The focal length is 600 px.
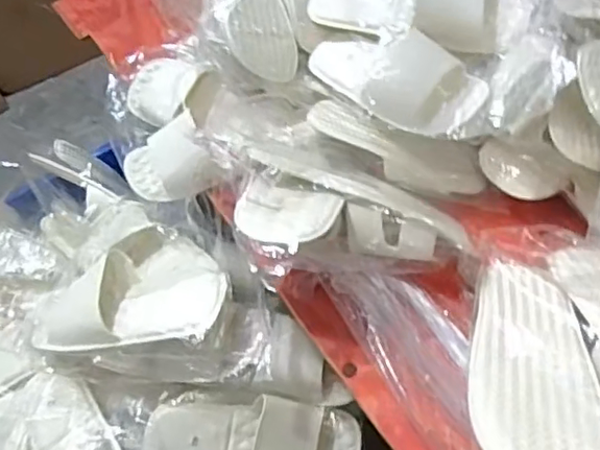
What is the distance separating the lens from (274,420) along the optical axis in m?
0.653

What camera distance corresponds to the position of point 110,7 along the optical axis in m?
1.140

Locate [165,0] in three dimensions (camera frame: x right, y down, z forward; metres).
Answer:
(-0.170, -0.286, 0.772)

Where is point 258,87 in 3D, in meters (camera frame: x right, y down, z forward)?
(-0.054, -0.180, 0.787)

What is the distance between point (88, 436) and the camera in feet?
2.230

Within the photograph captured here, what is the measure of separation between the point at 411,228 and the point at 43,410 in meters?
0.480

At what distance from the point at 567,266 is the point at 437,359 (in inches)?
6.82

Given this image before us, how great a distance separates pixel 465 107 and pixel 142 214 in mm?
452

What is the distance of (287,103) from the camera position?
2.567 ft

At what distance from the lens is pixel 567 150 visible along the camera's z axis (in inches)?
23.65

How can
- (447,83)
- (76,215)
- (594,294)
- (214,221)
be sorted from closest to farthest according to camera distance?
1. (594,294)
2. (447,83)
3. (214,221)
4. (76,215)

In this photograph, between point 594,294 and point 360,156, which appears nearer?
point 594,294

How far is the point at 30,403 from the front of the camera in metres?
0.730

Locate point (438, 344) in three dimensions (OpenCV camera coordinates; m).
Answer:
(0.140, 0.119, 0.598)

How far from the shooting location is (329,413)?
680mm

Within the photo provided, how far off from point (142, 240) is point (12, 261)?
182 millimetres

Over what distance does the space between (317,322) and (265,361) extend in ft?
0.240

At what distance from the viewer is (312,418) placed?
0.661 meters

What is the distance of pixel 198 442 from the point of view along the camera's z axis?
26.49 inches

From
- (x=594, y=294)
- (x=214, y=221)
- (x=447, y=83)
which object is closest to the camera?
(x=594, y=294)

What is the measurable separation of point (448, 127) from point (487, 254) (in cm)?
14.5

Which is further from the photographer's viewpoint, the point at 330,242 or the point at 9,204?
the point at 9,204

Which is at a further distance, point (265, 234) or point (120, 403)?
point (120, 403)
